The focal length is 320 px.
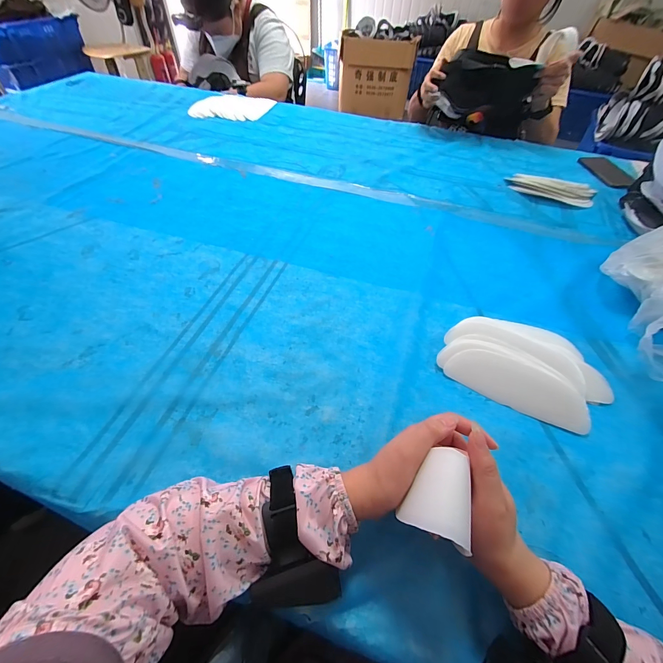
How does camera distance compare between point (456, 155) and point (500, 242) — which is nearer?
point (500, 242)

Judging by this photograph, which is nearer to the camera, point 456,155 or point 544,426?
point 544,426

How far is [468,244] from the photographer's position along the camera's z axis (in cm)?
60.3

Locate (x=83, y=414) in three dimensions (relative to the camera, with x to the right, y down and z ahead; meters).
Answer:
(-0.294, 0.098, 0.375)

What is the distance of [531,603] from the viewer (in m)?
0.238

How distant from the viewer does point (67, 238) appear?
0.587 metres

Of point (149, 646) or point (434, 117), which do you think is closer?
point (149, 646)

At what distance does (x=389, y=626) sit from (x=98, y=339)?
48.1 cm

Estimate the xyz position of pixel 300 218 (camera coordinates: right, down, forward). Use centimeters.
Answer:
(-6.3, -23.3, 64.7)

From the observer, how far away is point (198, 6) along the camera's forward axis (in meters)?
1.031

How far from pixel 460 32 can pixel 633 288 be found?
1061mm

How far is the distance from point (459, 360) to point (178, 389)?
0.368 meters

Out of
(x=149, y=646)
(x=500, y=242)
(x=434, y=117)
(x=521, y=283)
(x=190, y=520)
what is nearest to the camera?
(x=149, y=646)

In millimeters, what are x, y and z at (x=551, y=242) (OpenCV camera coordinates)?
(435, -175, 623)

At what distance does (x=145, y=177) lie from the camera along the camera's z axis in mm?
727

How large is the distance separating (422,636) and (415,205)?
2.239ft

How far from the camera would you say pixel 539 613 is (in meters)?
0.232

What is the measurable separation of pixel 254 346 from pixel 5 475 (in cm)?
29.5

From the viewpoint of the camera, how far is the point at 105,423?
0.371 m

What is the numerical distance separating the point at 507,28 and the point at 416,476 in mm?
1340

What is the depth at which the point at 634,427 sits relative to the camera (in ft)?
1.252

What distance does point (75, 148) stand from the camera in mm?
820

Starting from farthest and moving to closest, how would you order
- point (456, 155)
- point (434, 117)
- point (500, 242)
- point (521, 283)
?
point (434, 117)
point (456, 155)
point (500, 242)
point (521, 283)
